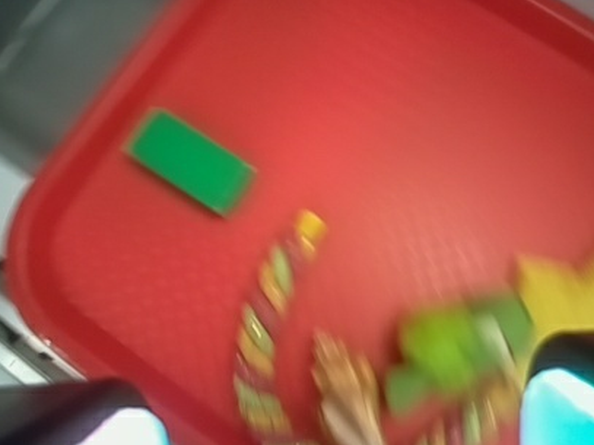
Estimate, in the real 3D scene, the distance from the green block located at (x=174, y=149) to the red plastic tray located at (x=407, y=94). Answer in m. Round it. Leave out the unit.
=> 0.13
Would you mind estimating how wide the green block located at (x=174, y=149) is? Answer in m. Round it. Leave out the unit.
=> 0.03
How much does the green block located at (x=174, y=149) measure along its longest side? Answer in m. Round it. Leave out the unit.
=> 0.06
